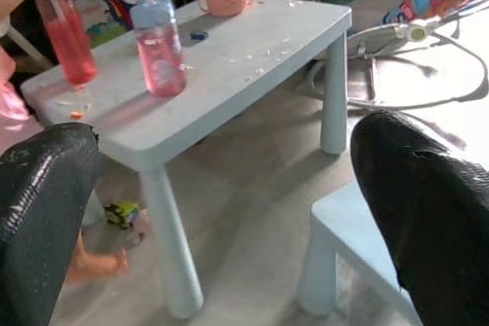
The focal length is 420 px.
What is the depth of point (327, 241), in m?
0.73
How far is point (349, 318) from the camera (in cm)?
86.3
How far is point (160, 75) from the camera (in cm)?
79.8
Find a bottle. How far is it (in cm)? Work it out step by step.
Pixel: (54, 2)
Edges: (45, 27), (81, 20)
Size in pixels = √((81 - 45)² + (27 - 20)²) = 37 px
Physical size ≈ 7.7 cm
Depth = focal length × physical size / size in pixels = 420 × 7.7 / 37 = 87.4 cm
